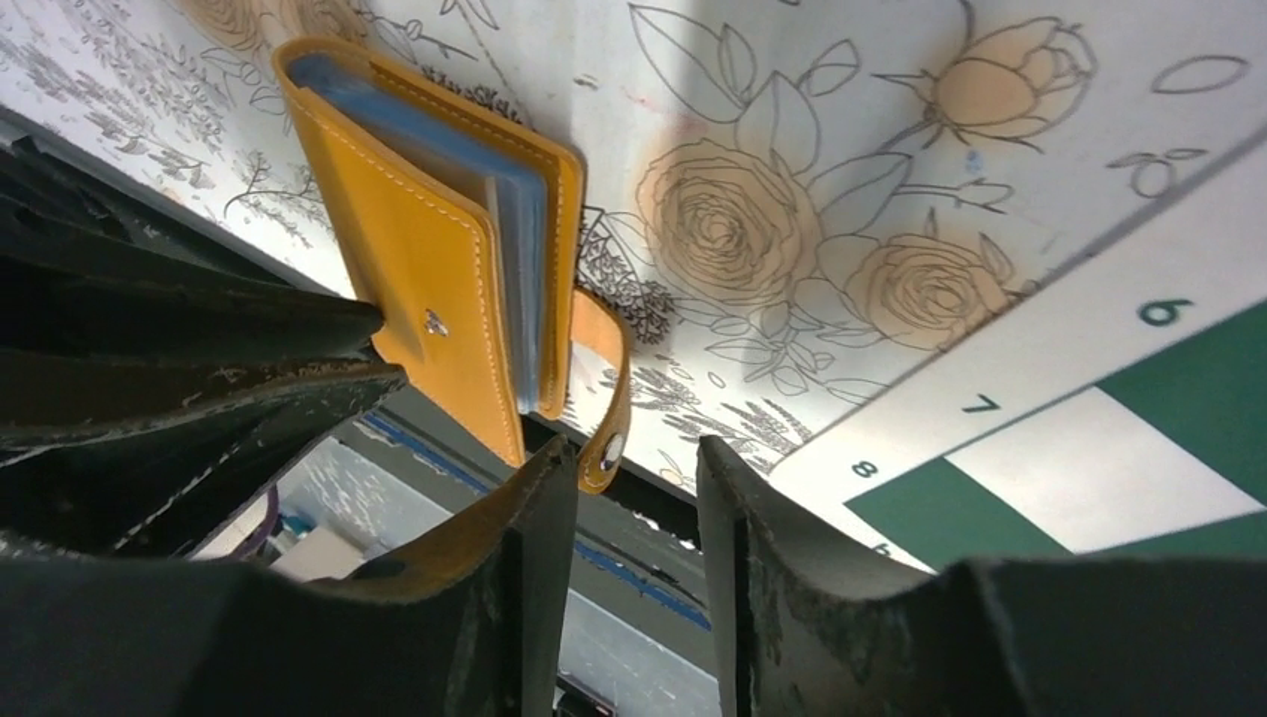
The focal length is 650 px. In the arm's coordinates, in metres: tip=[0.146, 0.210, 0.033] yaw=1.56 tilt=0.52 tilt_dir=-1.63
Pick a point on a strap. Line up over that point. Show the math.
Strap: pixel (599, 329)
Spot straight below the gripper: (694, 361)
Offset right in the picture ≈ -0.028 m
Offset up in the picture ≈ -0.001 m
Picture right, in the arm's axes = (cos(yaw), sin(yaw)) = (cos(1.56), sin(1.56)) = (0.011, 1.000)
Picture up, in the arm's axes = (-sin(yaw), cos(yaw)) = (-1.000, 0.011)
Move = offset right × picture right + offset up × picture up = -0.028 × (0.011, 1.000) + (-0.001) × (-1.000, 0.011) = (0.001, -0.028) m
Goal = tip + move = (0.146, 0.210) + (0.001, -0.028) = (0.147, 0.182) m
Length of the move = √(0.001² + (-0.028)²) = 0.028 m
Lined up before moving (within 0.02 m)? 0.028 ≥ 0.02, so no
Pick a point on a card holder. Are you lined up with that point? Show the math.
Card holder: pixel (420, 238)
Spot straight below the gripper: (694, 361)
Offset right in the picture ≈ -0.057 m
Offset up in the picture ≈ 0.034 m
Picture right, in the arm's axes = (cos(yaw), sin(yaw)) = (cos(1.56), sin(1.56)) = (0.011, 1.000)
Picture up, in the arm's axes = (-sin(yaw), cos(yaw)) = (-1.000, 0.011)
Move = offset right × picture right + offset up × picture up = -0.057 × (0.011, 1.000) + 0.034 × (-1.000, 0.011) = (-0.035, -0.057) m
Goal = tip + move = (0.146, 0.210) + (-0.035, -0.057) = (0.111, 0.153) m
Length of the move = √((-0.035)² + (-0.057)²) = 0.067 m
Lined up (within 0.02 m)? 0.067 ≥ 0.02, so no
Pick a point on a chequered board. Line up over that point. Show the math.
Chequered board: pixel (1128, 471)
Spot straight below the gripper: (694, 361)
Offset right in the picture ≈ 0.091 m
Offset up in the picture ≈ 0.020 m (measured in the arm's xy plane; from this camera angle, the point appears below the landing spot)
Picture right, in the arm's axes = (cos(yaw), sin(yaw)) = (cos(1.56), sin(1.56)) = (0.011, 1.000)
Picture up, in the arm's axes = (-sin(yaw), cos(yaw)) = (-1.000, 0.011)
Move = offset right × picture right + offset up × picture up = 0.091 × (0.011, 1.000) + 0.020 × (-1.000, 0.011) = (-0.019, 0.091) m
Goal = tip + move = (0.146, 0.210) + (-0.019, 0.091) = (0.127, 0.301) m
Length of the move = √((-0.019)² + 0.091²) = 0.093 m
Lined up before moving (within 0.02 m)? 0.093 ≥ 0.02, so no
